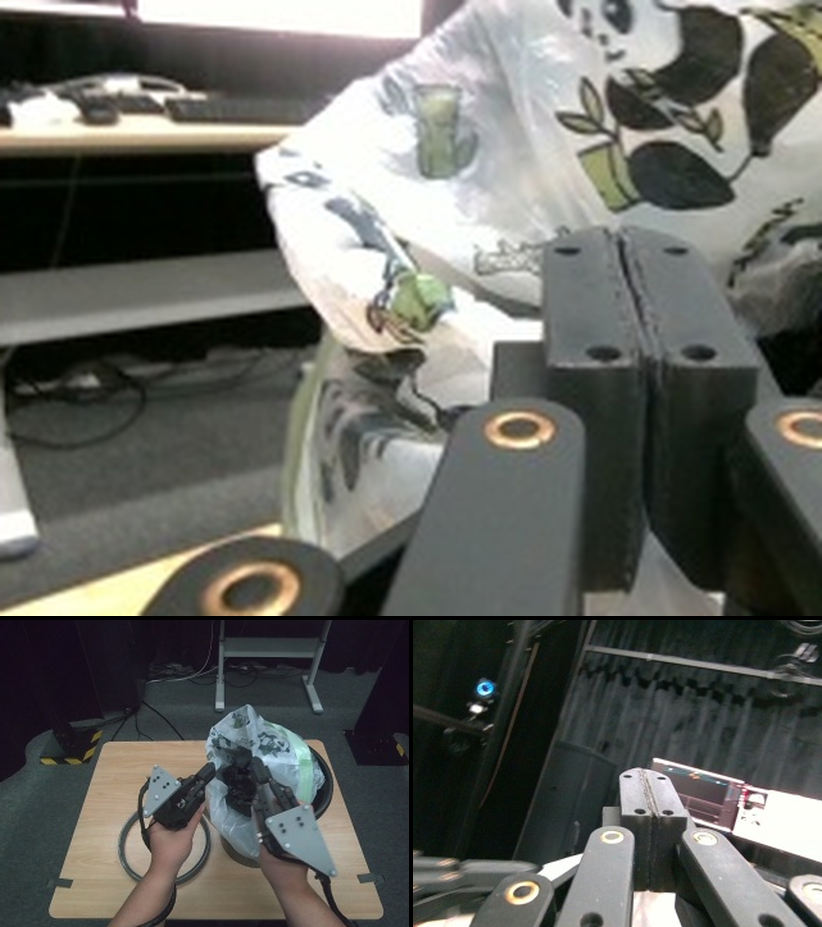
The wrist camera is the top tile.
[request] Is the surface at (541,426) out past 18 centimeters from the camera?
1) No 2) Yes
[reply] 1
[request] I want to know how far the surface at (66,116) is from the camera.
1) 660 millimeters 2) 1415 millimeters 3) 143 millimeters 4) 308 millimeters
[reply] 2
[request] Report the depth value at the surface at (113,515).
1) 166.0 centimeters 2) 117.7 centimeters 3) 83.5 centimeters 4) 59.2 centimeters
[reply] 1
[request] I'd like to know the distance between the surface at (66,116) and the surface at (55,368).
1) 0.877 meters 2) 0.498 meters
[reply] 1
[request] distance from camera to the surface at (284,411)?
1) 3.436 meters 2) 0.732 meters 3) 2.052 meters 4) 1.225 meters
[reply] 3
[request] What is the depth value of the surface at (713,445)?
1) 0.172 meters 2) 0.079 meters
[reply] 2
